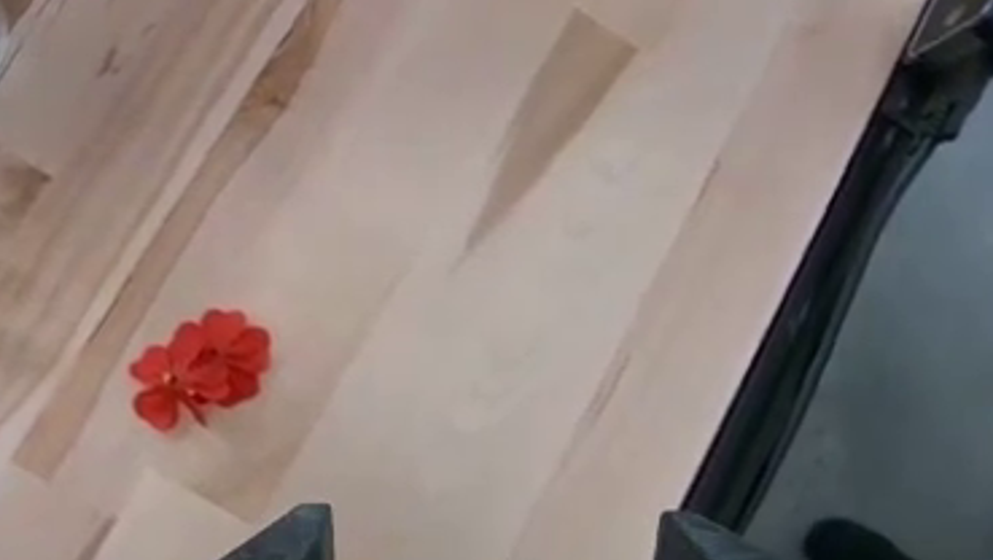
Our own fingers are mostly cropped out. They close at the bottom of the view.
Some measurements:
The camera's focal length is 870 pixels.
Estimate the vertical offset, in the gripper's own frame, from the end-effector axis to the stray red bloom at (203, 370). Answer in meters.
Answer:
down by 0.041 m
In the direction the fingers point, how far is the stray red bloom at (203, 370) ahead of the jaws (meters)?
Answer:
0.204 m
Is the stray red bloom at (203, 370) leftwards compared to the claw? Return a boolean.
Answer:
true
